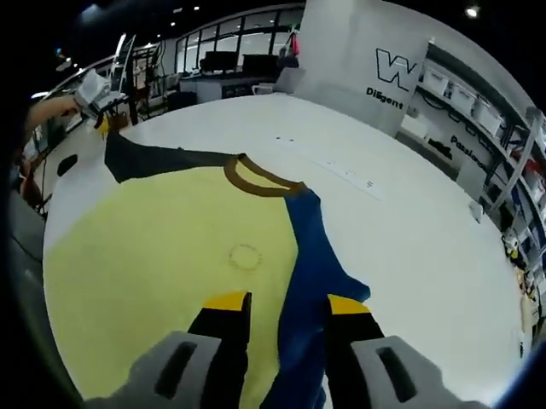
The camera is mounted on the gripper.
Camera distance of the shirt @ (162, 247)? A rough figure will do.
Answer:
6 inches
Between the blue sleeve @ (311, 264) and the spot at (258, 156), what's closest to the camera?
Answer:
the blue sleeve @ (311, 264)
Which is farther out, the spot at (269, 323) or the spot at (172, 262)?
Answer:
the spot at (172, 262)
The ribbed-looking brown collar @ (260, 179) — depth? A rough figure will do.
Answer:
10 inches
